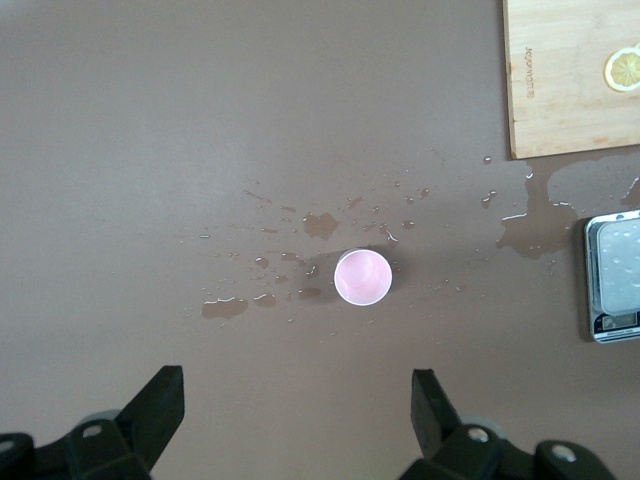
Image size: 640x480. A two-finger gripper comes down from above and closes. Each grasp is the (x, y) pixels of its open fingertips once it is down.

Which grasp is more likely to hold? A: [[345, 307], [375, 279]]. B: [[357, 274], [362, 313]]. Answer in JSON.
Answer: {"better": "B", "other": "slips"}

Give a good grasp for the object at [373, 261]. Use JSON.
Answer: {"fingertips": [[333, 287], [388, 258]]}

